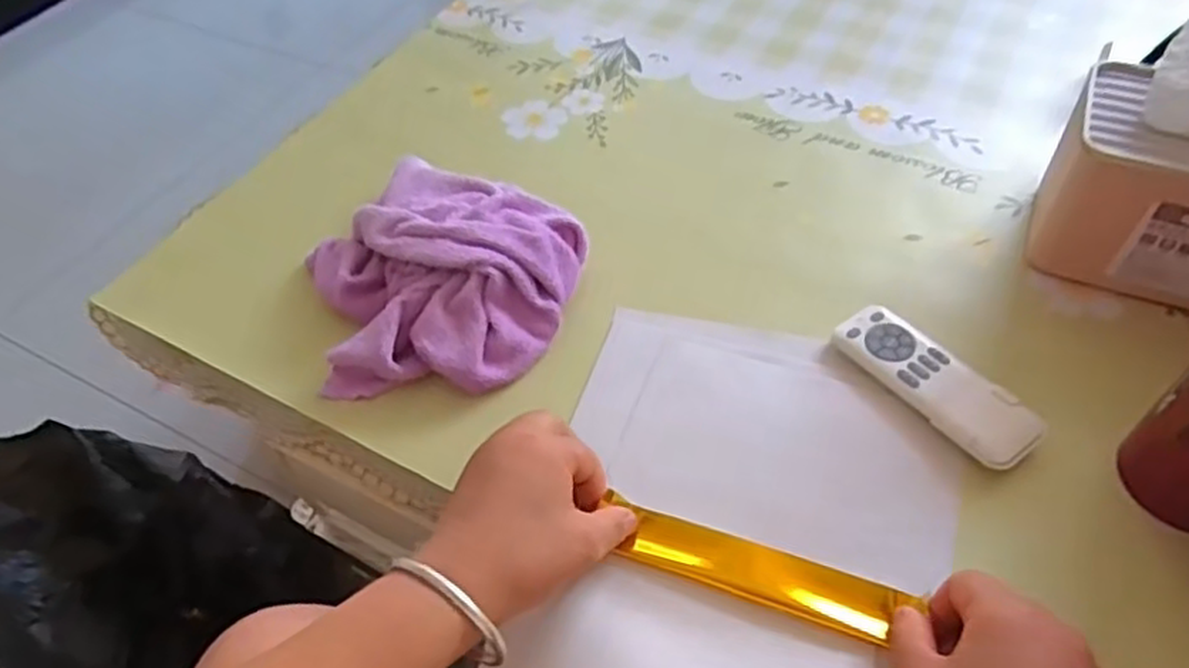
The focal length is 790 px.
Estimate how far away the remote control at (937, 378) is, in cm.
47.9
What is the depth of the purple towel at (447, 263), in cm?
54.3
